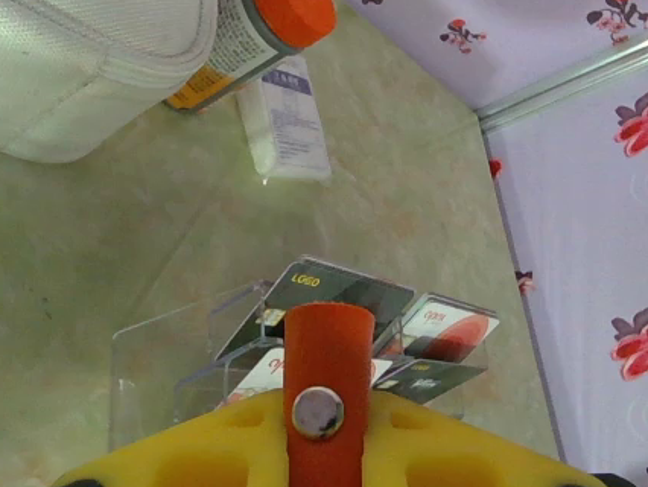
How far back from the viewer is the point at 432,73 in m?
0.781

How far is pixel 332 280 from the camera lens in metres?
0.246

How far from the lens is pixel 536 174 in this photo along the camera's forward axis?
83.3cm

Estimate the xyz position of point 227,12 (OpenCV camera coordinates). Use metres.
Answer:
(-0.052, -0.123, 0.310)

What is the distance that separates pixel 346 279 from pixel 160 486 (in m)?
0.186

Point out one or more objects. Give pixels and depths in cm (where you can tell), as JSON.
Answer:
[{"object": "orange-capped bottle", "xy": [266, 14], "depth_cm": 30.0}, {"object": "credit cards", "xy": [343, 299]}, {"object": "small white tag", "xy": [289, 116], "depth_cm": 42.0}]

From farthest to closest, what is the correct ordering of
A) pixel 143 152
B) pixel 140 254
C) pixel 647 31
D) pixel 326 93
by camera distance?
pixel 647 31 > pixel 326 93 > pixel 143 152 > pixel 140 254

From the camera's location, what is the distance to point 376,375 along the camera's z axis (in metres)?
0.299

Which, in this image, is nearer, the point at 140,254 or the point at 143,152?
the point at 140,254

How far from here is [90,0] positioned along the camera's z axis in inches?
8.41

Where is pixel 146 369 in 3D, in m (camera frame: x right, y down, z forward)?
(-0.087, 0.061, 0.296)

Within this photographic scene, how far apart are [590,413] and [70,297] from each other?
654mm

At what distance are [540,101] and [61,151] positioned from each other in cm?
71.8

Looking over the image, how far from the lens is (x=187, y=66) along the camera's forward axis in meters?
0.246

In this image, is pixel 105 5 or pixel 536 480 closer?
pixel 536 480

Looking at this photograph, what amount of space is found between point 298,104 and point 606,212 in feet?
1.666

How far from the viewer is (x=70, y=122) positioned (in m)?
0.248

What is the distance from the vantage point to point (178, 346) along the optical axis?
1.033ft
